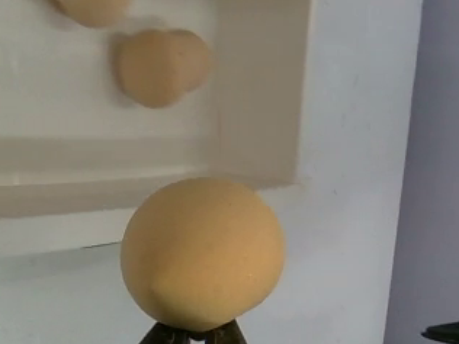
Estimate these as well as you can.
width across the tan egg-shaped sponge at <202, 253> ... 38 mm.
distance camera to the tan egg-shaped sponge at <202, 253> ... 120 mm.
